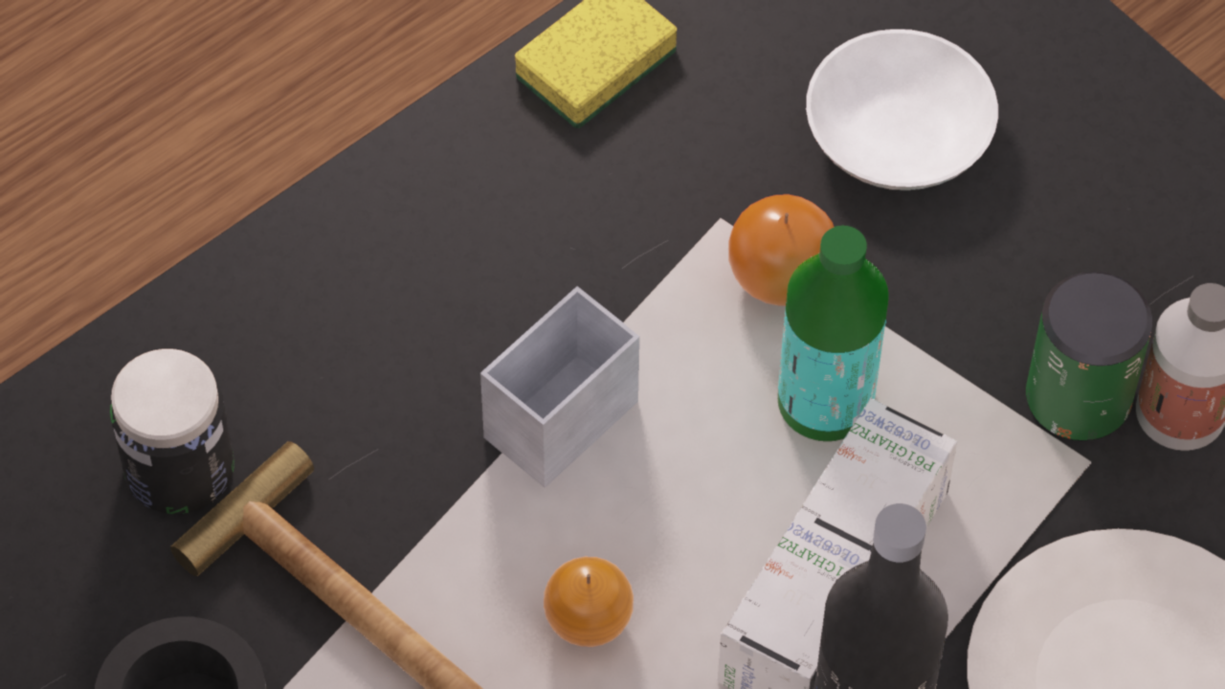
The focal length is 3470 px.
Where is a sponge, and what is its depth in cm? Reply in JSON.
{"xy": [594, 55], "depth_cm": 253.5}
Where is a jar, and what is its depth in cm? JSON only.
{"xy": [171, 432], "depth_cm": 228.2}
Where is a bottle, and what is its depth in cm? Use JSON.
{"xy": [884, 613], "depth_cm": 207.8}
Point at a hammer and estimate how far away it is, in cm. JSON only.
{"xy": [310, 566], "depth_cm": 231.9}
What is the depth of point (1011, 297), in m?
2.46
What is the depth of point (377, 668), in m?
2.31
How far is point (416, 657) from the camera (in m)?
2.29
